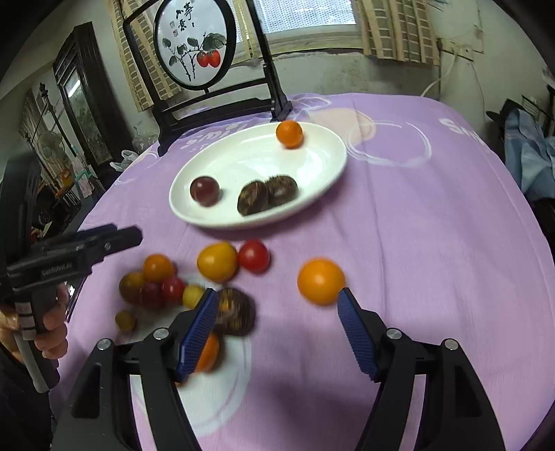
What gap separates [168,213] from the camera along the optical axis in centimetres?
30.1

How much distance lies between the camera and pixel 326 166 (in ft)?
0.896

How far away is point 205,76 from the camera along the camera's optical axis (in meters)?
0.374

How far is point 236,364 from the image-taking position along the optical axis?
0.151 meters

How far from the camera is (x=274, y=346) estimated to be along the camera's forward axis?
0.513 ft

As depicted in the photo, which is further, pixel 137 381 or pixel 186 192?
pixel 186 192

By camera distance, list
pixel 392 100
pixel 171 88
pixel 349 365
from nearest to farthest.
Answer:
pixel 349 365, pixel 392 100, pixel 171 88

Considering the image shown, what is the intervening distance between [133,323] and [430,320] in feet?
0.955

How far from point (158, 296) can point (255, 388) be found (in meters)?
0.133

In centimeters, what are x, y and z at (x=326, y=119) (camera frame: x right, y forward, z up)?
(9.3, 36.6, 22.9)

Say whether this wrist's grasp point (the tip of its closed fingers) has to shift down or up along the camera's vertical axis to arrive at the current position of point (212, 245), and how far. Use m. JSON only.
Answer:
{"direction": "up", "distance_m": 0.028}

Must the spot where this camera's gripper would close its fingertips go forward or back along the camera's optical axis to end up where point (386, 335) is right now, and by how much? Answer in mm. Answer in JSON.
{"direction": "back", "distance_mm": 59}

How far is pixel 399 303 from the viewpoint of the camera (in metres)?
0.151

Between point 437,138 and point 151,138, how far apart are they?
166.1 centimetres

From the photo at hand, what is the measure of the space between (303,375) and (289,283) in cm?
8.3

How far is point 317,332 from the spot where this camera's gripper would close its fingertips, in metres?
0.056

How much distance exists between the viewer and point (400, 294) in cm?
15.5

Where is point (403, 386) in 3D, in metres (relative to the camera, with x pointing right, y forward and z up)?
(0.039, 0.046, -0.047)

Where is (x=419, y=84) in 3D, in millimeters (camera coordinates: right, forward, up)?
(673, 655, 730)

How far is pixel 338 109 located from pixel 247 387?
0.481 meters

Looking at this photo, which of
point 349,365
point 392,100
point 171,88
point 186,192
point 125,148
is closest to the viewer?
point 349,365

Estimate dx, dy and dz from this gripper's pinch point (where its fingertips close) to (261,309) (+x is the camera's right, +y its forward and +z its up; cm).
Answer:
(-1.6, 5.0, -2.7)

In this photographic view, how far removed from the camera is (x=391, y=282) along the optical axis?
16.5 centimetres

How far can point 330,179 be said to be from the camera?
0.699 feet

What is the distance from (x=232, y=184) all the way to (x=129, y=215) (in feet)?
0.741

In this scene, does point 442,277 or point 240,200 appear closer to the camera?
point 442,277
